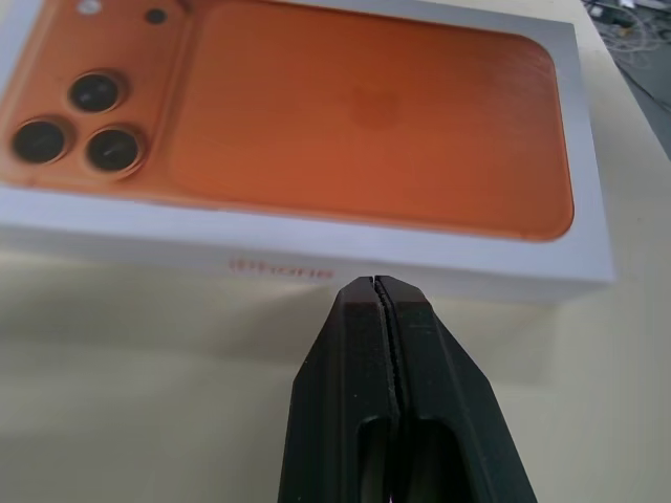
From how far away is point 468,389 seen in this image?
0.06m

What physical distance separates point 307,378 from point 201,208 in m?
0.05

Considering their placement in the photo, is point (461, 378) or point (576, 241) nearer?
point (461, 378)

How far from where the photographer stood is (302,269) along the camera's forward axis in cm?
10.5

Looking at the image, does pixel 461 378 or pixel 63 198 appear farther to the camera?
pixel 63 198

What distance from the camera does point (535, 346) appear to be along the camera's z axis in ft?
0.37

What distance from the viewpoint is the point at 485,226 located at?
0.10 metres

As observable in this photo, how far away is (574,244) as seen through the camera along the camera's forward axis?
10.7 centimetres

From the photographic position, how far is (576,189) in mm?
112

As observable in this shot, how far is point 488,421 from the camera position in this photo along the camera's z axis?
5.8 centimetres

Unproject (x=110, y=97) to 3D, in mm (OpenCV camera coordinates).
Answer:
(-59, -41, 107)

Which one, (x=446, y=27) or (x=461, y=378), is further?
(x=446, y=27)

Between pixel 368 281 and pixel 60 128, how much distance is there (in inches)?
3.40

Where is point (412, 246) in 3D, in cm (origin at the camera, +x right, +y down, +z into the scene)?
(1.8, -0.2, 10.0)

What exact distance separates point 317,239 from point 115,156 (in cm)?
5.4

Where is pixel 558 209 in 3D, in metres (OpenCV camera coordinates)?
(0.059, -0.012, 0.109)

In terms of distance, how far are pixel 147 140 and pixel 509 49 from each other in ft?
0.35

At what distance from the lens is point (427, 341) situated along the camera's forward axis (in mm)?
67

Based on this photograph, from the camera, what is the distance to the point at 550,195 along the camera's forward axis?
0.11 meters

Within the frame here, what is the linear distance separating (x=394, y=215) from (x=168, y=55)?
77 millimetres

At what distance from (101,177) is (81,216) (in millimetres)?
11
